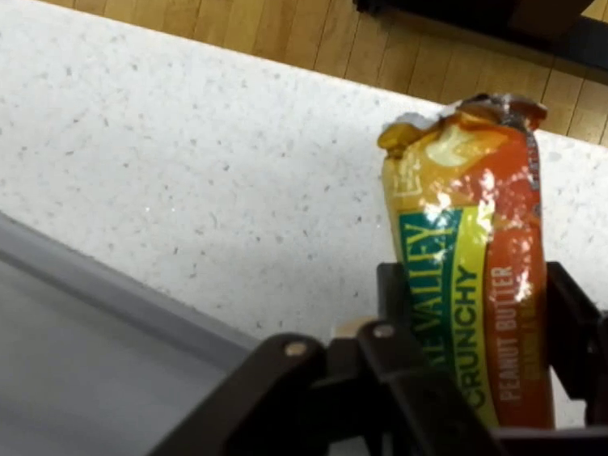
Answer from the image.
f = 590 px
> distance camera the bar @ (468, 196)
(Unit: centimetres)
It's about 14.4 centimetres away.
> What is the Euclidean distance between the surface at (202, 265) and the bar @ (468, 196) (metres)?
Somewhere around 0.126 metres.
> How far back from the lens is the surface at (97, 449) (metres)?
0.244 metres from the camera.
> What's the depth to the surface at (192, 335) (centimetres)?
Around 22.9 centimetres.
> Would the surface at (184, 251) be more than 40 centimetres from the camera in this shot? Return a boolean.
false
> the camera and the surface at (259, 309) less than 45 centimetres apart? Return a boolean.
true
